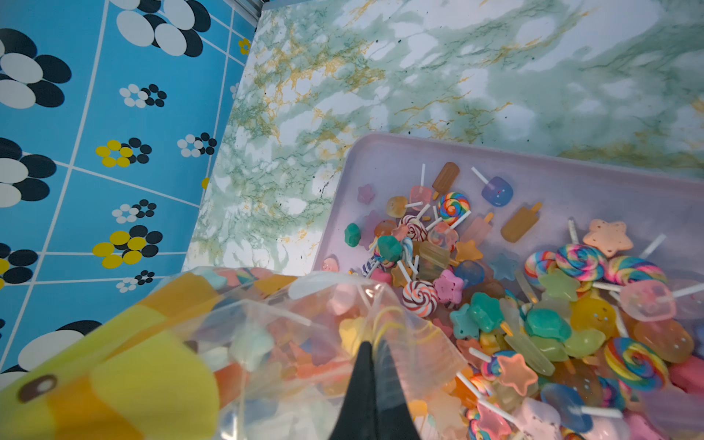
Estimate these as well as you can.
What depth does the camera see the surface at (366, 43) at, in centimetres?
about 31.6 cm
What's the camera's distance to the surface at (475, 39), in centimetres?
about 24.4 cm
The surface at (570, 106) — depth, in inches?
about 7.7 in
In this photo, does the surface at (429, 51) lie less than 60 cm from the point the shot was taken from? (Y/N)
Y
